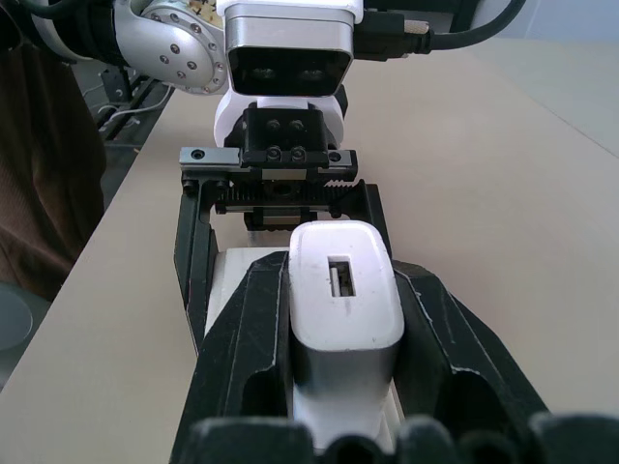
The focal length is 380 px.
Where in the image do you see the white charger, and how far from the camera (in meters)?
(344, 290), 0.082 meters

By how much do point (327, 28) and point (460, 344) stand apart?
0.322 ft

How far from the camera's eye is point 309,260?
8.4cm

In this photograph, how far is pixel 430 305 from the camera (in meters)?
0.071

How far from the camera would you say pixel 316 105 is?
18.3 centimetres

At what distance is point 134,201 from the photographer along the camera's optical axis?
0.813ft

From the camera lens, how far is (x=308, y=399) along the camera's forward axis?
8.0 centimetres

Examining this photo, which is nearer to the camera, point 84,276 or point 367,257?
point 367,257

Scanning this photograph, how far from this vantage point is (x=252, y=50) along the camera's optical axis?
0.382ft

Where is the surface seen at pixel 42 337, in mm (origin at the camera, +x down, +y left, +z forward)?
(46, 113, 162)

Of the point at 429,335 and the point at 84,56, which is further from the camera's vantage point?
the point at 84,56

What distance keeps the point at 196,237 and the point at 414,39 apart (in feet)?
0.352

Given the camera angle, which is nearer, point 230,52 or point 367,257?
point 367,257

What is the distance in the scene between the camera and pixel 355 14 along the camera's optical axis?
4.59 inches

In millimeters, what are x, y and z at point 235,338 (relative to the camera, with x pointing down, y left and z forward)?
(18, 11, 63)

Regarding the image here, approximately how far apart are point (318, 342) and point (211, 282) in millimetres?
75

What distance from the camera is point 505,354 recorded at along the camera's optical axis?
0.206 feet

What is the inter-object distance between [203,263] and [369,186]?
0.259 feet
